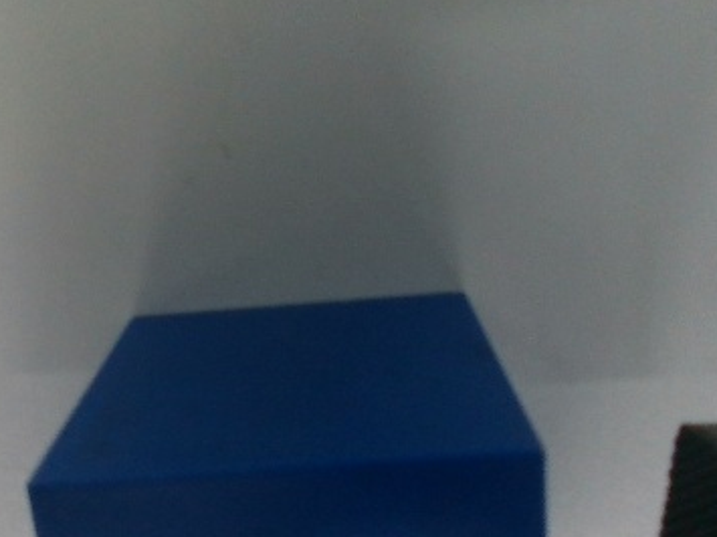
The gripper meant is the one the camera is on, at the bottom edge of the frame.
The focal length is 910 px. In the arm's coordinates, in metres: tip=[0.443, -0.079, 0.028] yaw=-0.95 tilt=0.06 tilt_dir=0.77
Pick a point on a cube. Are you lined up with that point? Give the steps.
Cube: pixel (291, 473)
Spot straight below the gripper: (310, 525)
Offset right in the image: about -0.003 m
Offset up in the image: about 0.012 m
Image right, in the arm's axes = (cos(yaw), sin(yaw)) = (cos(-0.95), sin(-0.95)) = (0.582, -0.813)
Image up, in the arm's axes = (-sin(yaw), cos(yaw)) = (0.813, 0.582)
Move = offset right * image right + offset up * image up = -0.003 * (0.582, -0.813) + 0.012 * (0.813, 0.582) = (0.008, 0.009) m
Goal = tip + move = (0.443, -0.079) + (0.008, 0.009) = (0.451, -0.070) m
Distance to move = sqrt(0.008^2 + 0.009^2) = 0.012 m
Lined up (within 0.02 m)? 0.012 < 0.02, so yes
